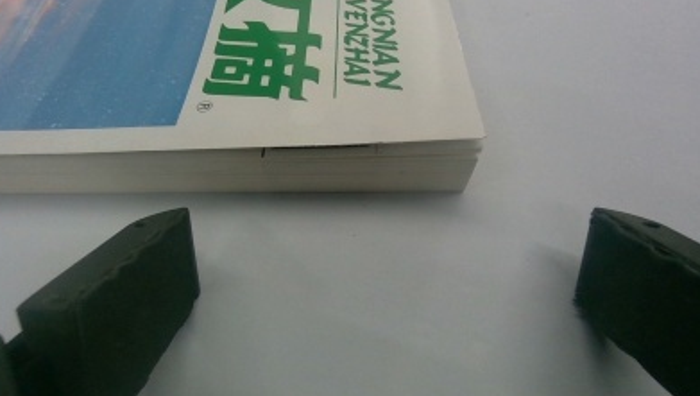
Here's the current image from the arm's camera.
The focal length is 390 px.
[request] does pixel (x=589, y=77) sit further than 200 millimetres away from the lens
[reply] nope
[request] Estimate depth: pixel (x=45, y=22). Answer in mm. A rough figure will do.
[reply] about 119 millimetres
[request] What's the distance to pixel (x=17, y=178) from the camera position? Answer in mm. A rough figure will do.
[reply] about 104 millimetres
